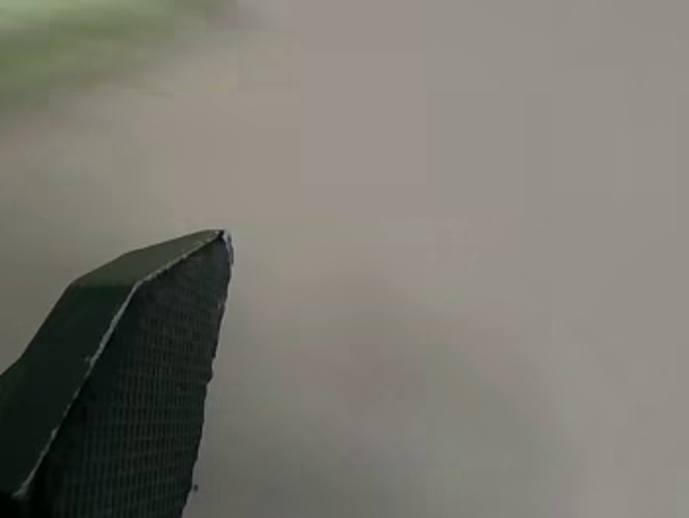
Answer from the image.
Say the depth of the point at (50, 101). roughly 18.1 centimeters
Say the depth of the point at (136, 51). roughly 20.5 centimeters
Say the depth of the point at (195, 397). roughly 9.5 centimeters
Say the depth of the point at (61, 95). roughly 18.4 centimeters
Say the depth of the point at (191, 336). roughly 9.4 centimeters
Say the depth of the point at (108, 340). roughly 7.2 centimeters
